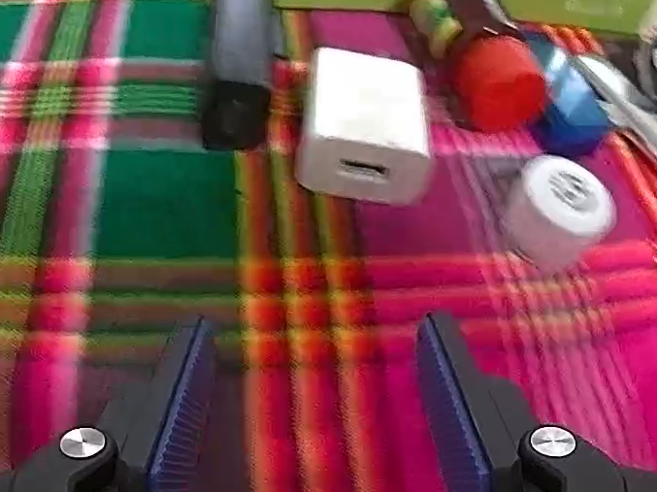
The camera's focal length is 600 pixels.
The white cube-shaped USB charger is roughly 3.3 cm across.
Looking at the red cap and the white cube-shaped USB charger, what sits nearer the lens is the white cube-shaped USB charger.
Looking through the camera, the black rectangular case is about 15.4 cm away.
